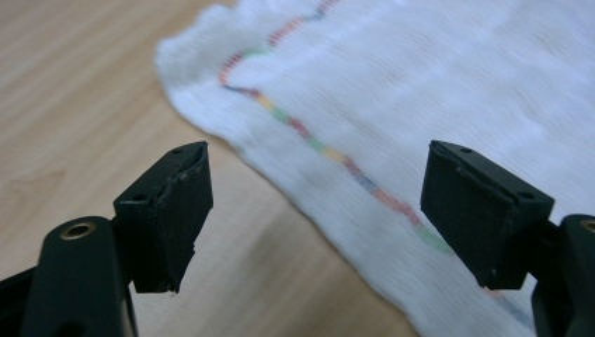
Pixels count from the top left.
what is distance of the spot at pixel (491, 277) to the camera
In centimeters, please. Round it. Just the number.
8

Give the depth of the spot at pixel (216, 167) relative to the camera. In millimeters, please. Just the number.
142

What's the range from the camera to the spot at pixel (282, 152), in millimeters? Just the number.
142

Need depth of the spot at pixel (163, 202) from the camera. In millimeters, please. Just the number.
70

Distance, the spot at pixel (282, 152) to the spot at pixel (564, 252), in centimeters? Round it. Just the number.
10

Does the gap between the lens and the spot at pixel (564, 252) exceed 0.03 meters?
yes

